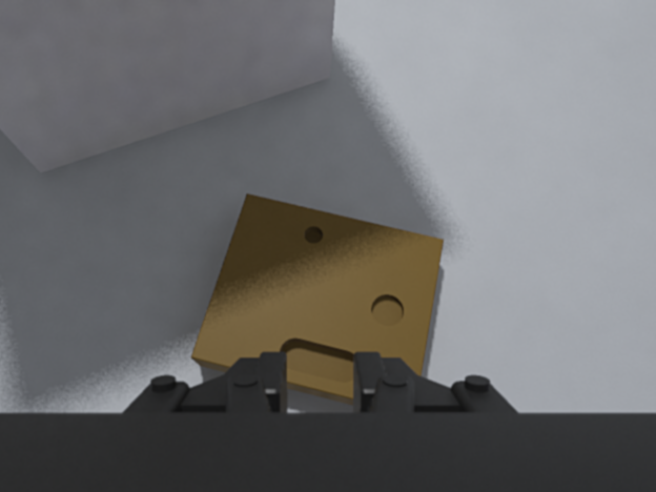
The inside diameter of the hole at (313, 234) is 0.8 centimetres.
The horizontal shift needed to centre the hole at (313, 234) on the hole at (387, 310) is 4.6 centimetres.
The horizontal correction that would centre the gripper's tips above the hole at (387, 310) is 5.4 centimetres.
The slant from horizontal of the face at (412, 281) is 0 degrees.
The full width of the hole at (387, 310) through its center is 1.4 centimetres.
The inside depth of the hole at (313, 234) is 0.5 centimetres.
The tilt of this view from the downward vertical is 23 degrees.
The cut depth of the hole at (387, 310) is 0.4 centimetres.
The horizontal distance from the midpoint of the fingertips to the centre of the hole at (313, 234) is 7.8 centimetres.
